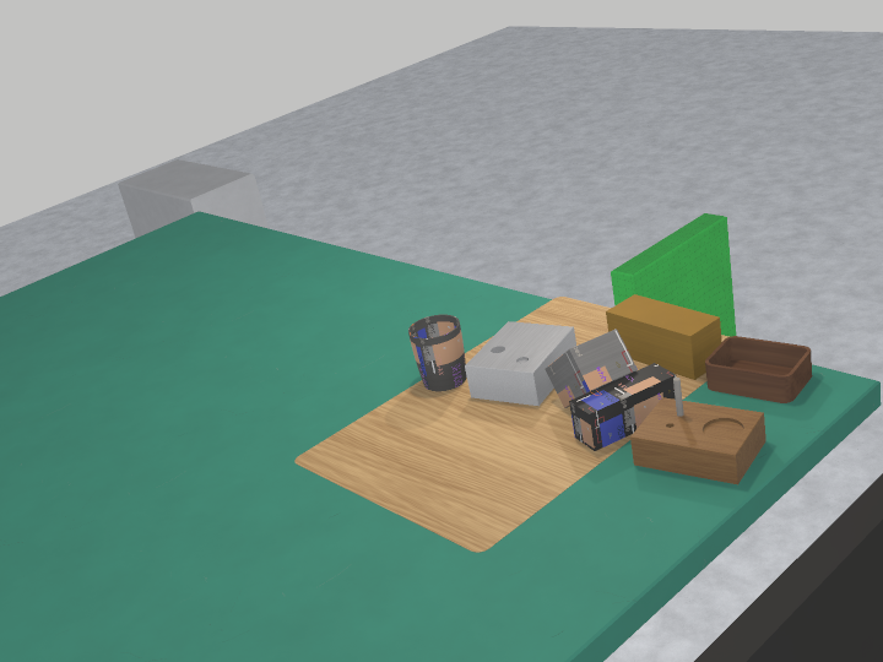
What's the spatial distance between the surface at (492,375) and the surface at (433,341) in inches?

3in

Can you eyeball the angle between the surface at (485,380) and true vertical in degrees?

0°

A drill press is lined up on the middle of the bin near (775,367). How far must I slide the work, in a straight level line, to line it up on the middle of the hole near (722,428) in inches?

5in

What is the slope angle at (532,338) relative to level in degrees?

0°

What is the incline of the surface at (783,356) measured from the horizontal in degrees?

90°

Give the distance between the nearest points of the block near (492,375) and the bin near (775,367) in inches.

6in

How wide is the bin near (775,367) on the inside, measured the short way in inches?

2in

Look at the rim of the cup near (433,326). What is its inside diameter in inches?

2in

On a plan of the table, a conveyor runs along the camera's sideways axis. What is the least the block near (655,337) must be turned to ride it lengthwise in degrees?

50°

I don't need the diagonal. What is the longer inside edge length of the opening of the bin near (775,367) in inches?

3in

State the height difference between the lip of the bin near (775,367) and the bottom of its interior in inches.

1in

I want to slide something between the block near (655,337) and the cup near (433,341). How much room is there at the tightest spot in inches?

6in

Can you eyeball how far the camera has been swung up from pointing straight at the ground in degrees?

64°

